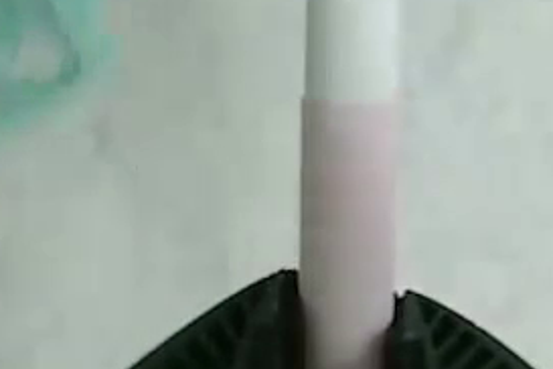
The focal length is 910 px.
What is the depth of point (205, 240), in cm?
21.7
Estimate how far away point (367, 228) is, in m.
0.13
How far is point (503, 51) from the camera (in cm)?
23.1
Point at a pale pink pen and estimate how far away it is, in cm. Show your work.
Pixel: (353, 146)
Opposite edges: (302, 310), (393, 310)
Size in the image = 393 - 302 = 91 px
Actual size ~ 1.3 cm
Depth = focal length * actual size / size in the image = 910 * 1.3 / 91 = 13.0 cm
